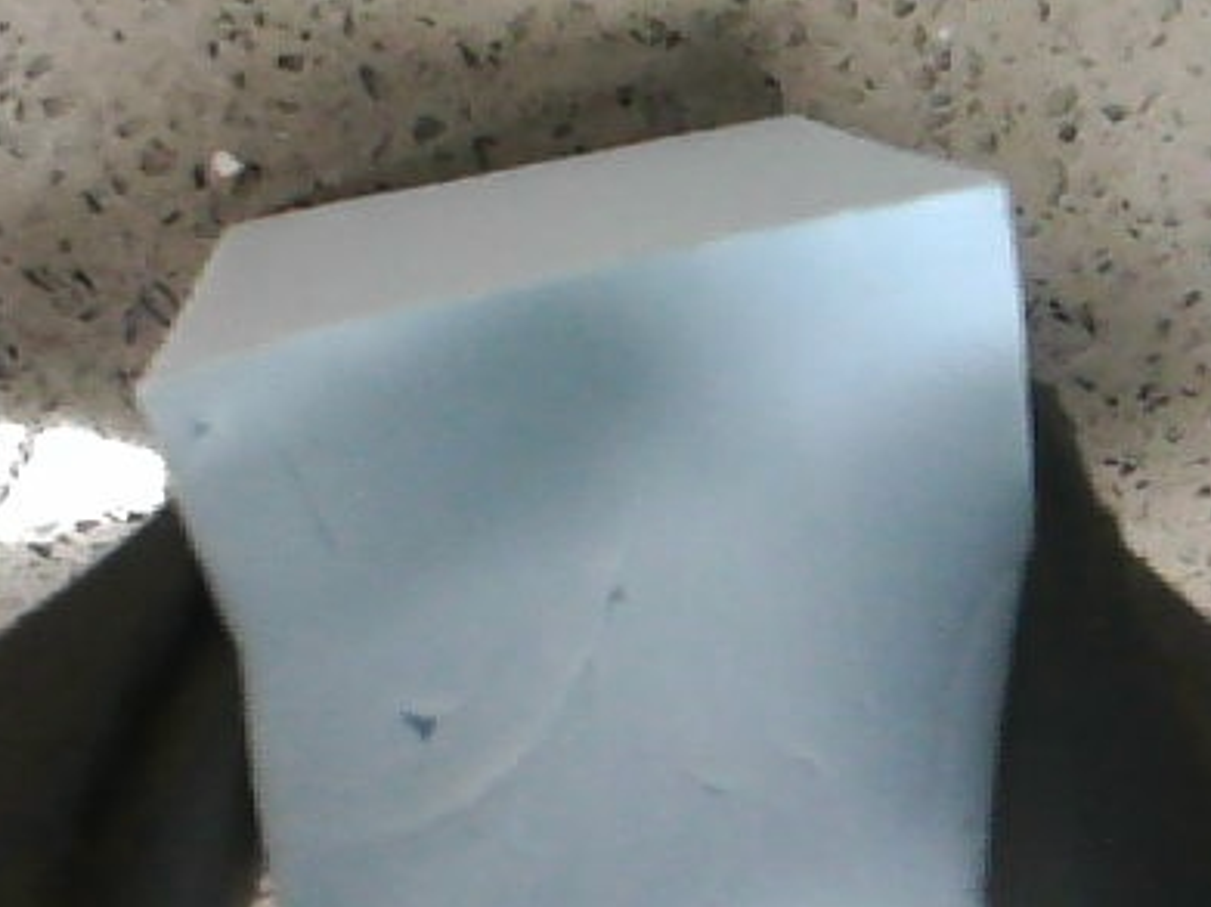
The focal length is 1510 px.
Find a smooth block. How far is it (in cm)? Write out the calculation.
Position in the image: (599, 475)
Edges: (250, 684), (1031, 531)
Size in the image = sqrt((1031 - 250)**2 + (684 - 531)**2) = 796 px
True size ~ 5.3 cm
Depth = focal length * true size / size in the image = 1510 * 5.3 / 796 = 10.1 cm
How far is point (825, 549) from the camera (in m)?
0.10
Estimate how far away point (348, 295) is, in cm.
10.2
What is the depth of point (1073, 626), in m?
0.10
